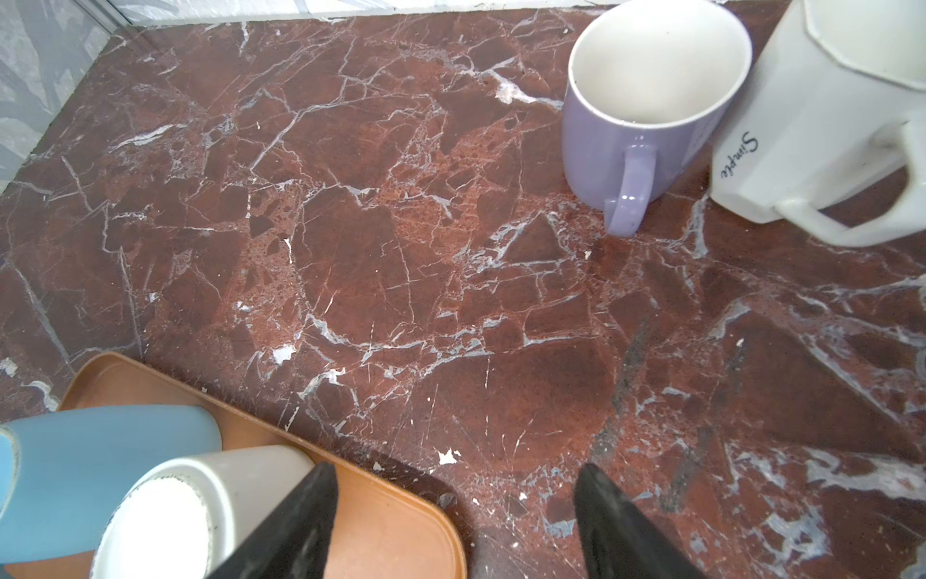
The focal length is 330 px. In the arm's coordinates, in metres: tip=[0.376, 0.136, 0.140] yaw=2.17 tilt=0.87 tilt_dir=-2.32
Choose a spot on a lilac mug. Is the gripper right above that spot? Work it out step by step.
Lilac mug: pixel (660, 59)
Where the gripper would land: (496, 449)
Gap right in the image ≈ 0.124 m
Gap up in the image ≈ 0.216 m
Image right, in the arm's axes = (cos(yaw), sin(yaw)) = (cos(2.17), sin(2.17)) = (-0.564, 0.826)
Image up, in the arm's axes = (-sin(yaw), cos(yaw)) = (-0.826, -0.564)
Move = gap right × image right + gap up × image up = 0.124 × (-0.564, 0.826) + 0.216 × (-0.826, -0.564) = (-0.248, -0.019) m
Target = tip + move = (0.376, 0.136) + (-0.248, -0.019) = (0.128, 0.117) m
Length of the move = √((-0.248)² + (-0.019)²) = 0.249 m
Lined up (within 0.02 m)? 0.249 ≥ 0.02, so no
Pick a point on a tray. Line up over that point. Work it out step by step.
Tray: pixel (393, 537)
Where the gripper would land: (496, 449)
Gap right in the image ≈ -0.067 m
Gap up in the image ≈ -0.048 m
Image right, in the arm's axes = (cos(yaw), sin(yaw)) = (cos(2.17), sin(2.17)) = (-0.564, 0.826)
Image up, in the arm's axes = (-sin(yaw), cos(yaw)) = (-0.826, -0.564)
Move = gap right × image right + gap up × image up = -0.067 × (-0.564, 0.826) + (-0.048) × (-0.826, -0.564) = (0.077, -0.028) m
Target = tip + move = (0.376, 0.136) + (0.077, -0.028) = (0.453, 0.108) m
Length of the move = √(0.077² + (-0.028)²) = 0.082 m
Lined up already (within 0.02 m)? 0.082 ≥ 0.02, so no
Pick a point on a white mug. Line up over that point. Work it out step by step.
White mug: pixel (824, 123)
Where the gripper would land: (496, 449)
Gap right in the image ≈ 0.159 m
Gap up in the image ≈ 0.126 m
Image right, in the arm's axes = (cos(yaw), sin(yaw)) = (cos(2.17), sin(2.17)) = (-0.564, 0.826)
Image up, in the arm's axes = (-sin(yaw), cos(yaw)) = (-0.826, -0.564)
Move = gap right × image right + gap up × image up = 0.159 × (-0.564, 0.826) + 0.126 × (-0.826, -0.564) = (-0.194, 0.060) m
Target = tip + move = (0.376, 0.136) + (-0.194, 0.060) = (0.182, 0.196) m
Length of the move = √((-0.194)² + 0.060²) = 0.203 m
Lined up already (within 0.02 m)? 0.203 ≥ 0.02, so no
